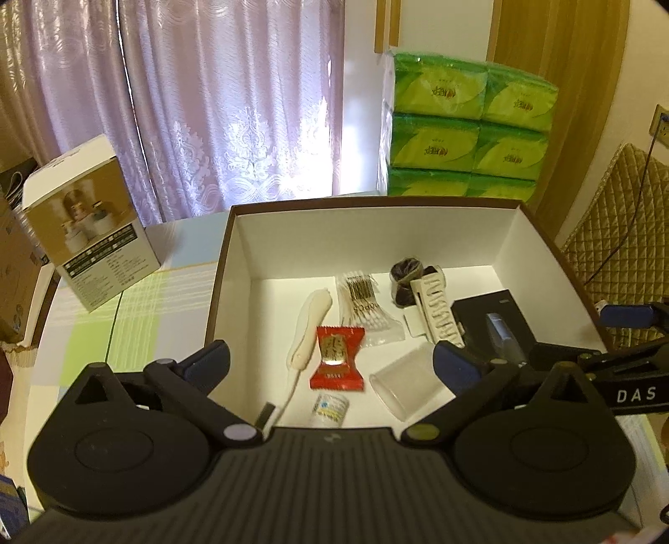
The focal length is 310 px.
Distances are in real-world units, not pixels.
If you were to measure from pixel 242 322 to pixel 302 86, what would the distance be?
3.561 ft

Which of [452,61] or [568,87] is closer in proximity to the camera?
[452,61]

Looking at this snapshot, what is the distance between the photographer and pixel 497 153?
400mm

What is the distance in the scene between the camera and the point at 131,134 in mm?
961

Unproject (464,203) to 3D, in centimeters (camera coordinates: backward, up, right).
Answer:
(-32.9, 7.3, 15.2)

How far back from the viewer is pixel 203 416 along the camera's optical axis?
0.06 m

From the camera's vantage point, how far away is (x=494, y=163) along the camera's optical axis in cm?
41.1

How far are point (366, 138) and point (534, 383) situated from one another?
1.30 metres

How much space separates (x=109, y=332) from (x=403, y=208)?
0.39m

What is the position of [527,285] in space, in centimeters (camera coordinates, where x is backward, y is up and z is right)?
(-32.9, -2.3, 24.1)

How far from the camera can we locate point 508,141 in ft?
1.26

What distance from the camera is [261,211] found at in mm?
314

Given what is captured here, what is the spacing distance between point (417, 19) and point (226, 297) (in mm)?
724

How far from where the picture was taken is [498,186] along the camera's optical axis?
0.44m

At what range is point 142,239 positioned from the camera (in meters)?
0.36

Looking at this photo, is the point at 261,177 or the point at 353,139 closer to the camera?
the point at 353,139

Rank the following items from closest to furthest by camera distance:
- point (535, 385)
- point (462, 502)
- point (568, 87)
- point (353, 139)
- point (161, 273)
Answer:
point (462, 502)
point (535, 385)
point (161, 273)
point (568, 87)
point (353, 139)
